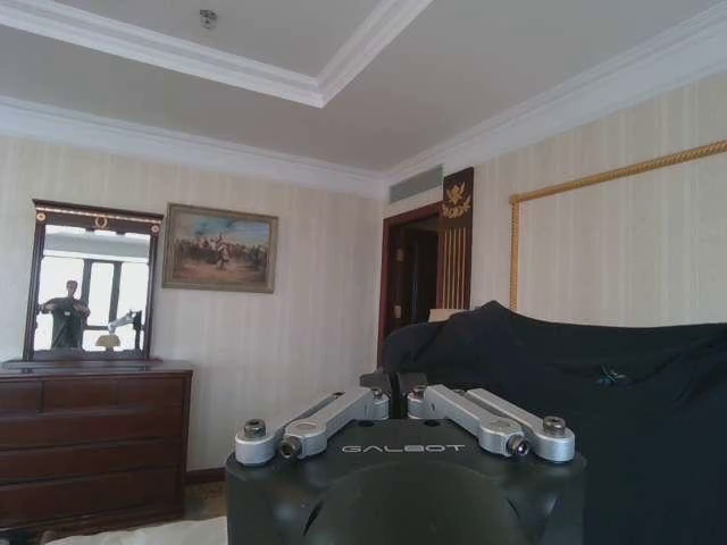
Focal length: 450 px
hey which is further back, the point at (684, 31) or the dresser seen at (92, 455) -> the dresser seen at (92, 455)
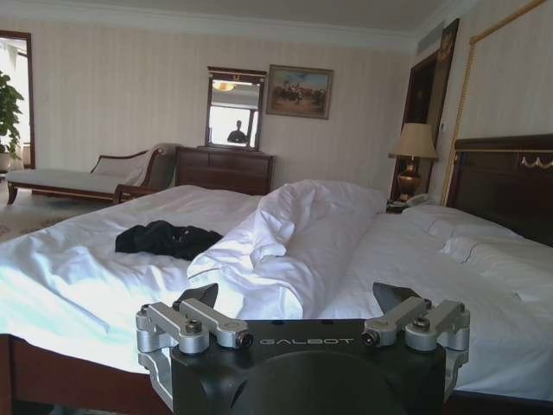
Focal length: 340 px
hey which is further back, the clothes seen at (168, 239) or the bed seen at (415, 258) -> the bed
